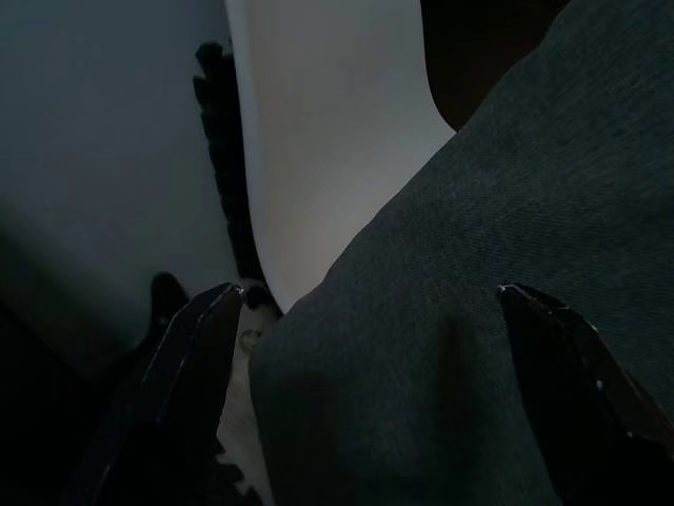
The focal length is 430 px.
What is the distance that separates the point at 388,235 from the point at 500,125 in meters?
0.058

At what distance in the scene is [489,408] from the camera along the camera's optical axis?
0.141 m

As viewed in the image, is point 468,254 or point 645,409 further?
point 468,254

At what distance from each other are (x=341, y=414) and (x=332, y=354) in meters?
0.024

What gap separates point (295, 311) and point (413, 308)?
0.062 m

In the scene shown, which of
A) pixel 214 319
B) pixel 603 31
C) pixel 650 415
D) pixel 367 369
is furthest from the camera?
pixel 367 369

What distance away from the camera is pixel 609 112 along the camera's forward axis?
12.8cm

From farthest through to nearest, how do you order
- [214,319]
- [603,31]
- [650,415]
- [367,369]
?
1. [367,369]
2. [603,31]
3. [214,319]
4. [650,415]

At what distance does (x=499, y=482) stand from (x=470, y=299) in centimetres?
6.0

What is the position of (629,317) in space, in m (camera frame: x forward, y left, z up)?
(0.121, -0.082, -0.020)

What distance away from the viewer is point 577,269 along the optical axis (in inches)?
5.30

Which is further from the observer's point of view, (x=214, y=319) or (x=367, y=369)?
(x=367, y=369)

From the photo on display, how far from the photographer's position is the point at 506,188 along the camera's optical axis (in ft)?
0.475

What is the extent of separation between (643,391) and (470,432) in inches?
3.27

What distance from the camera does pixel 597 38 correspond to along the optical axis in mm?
129

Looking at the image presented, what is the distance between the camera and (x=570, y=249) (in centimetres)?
13.5

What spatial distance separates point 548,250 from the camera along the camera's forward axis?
0.138 metres

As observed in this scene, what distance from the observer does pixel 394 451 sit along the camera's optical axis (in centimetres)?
16.1

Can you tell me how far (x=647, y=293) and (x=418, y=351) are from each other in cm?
7.5

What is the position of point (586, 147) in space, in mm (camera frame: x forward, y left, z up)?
(133, -77, 31)

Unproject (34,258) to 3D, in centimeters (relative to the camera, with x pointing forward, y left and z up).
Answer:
(83.2, 59.4, -2.3)

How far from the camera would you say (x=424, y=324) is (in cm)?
16.0
